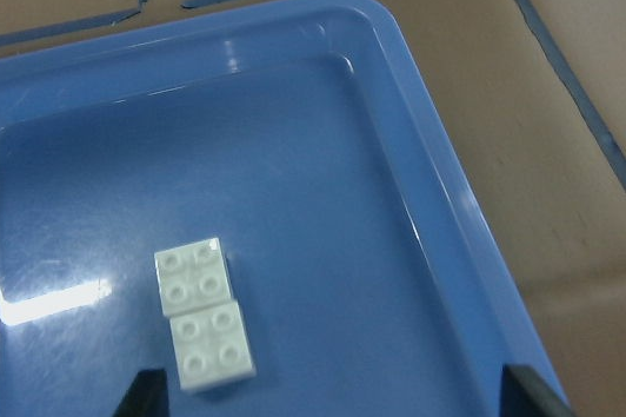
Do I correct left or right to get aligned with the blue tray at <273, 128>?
left
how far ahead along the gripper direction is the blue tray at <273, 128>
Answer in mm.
about 183mm
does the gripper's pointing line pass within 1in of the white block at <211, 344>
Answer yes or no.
no
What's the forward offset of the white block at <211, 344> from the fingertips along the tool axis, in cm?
about 9.2cm
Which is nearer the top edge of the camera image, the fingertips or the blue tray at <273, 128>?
the blue tray at <273, 128>
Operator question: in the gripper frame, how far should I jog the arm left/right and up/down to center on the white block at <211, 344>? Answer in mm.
left 49mm, down 28mm
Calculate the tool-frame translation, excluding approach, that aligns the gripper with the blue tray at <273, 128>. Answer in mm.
left 23mm, up 71mm
